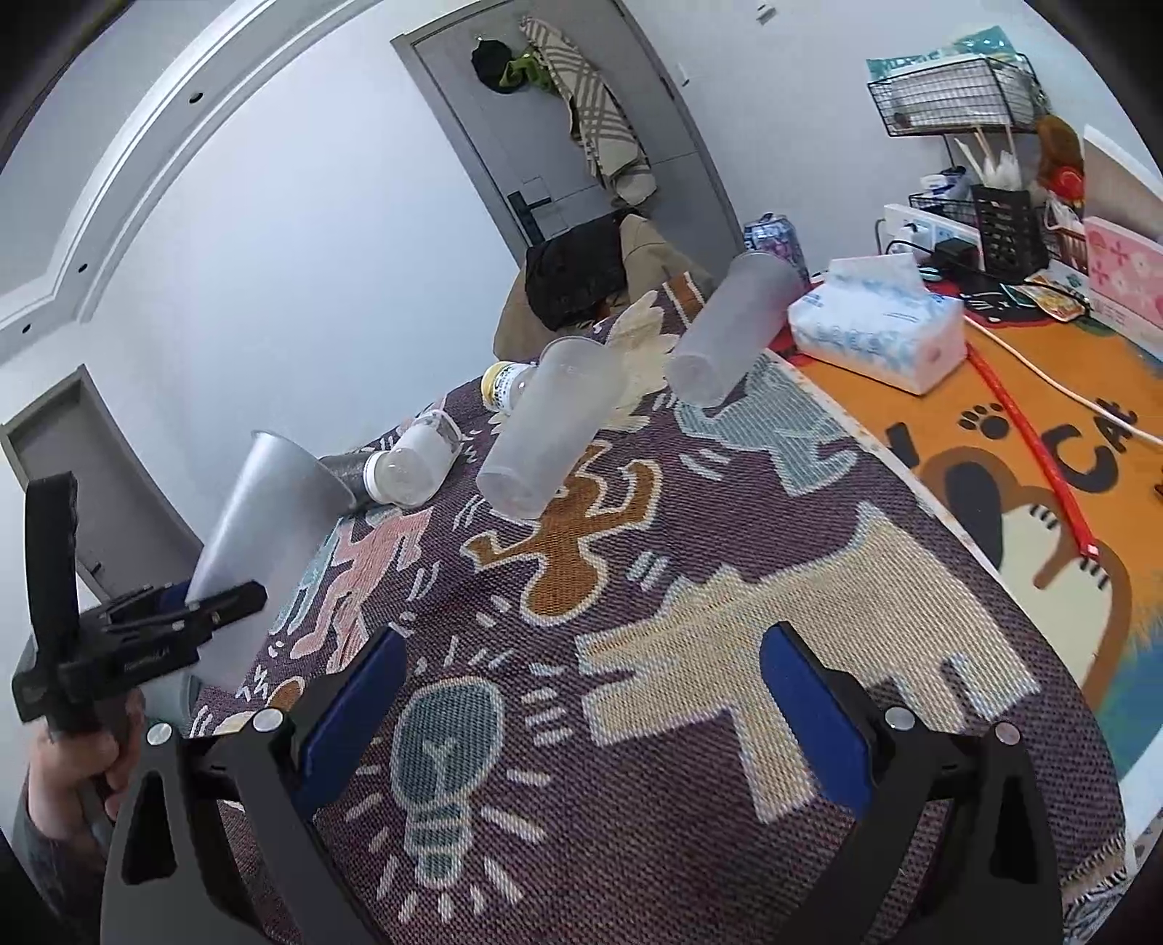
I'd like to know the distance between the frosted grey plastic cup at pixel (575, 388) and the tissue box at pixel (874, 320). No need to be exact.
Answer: Approximately 25 cm.
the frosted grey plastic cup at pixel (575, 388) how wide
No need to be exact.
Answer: About 6 cm, judging by the image.
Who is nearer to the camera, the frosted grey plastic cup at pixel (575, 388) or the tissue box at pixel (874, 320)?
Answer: the tissue box
